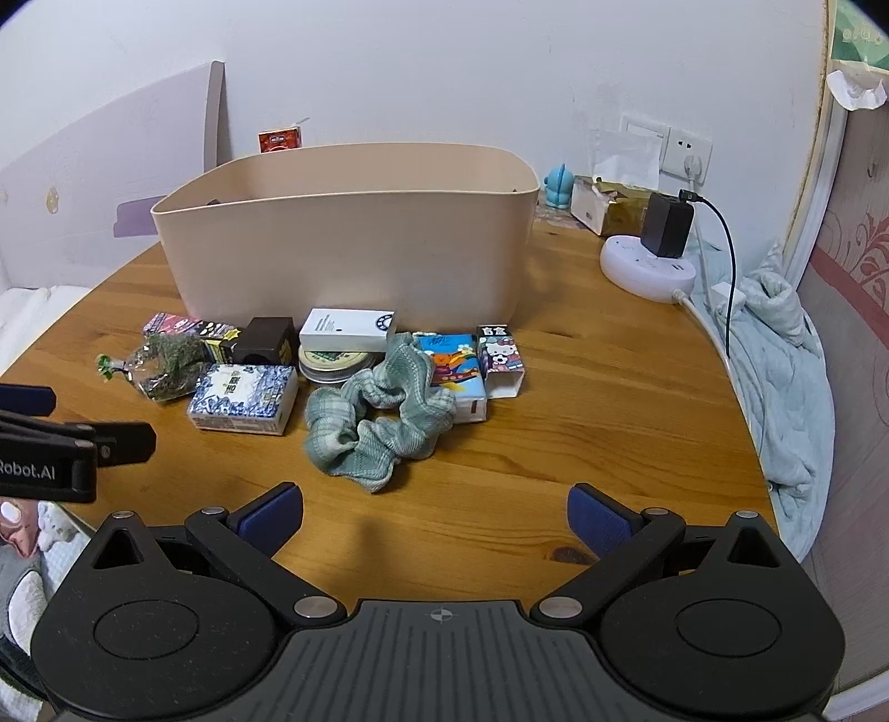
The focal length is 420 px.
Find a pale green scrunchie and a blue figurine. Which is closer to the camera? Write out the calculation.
Pale green scrunchie: pixel (347, 445), depth ≈ 20.8 cm
Blue figurine: pixel (560, 181), depth ≈ 56.1 cm
Depths: 20.8 < 56.1
Closer to the camera: pale green scrunchie
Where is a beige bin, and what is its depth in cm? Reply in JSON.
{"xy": [418, 231], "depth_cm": 24.2}
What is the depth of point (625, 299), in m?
0.385
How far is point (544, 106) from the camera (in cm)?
57.0
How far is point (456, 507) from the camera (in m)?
0.210
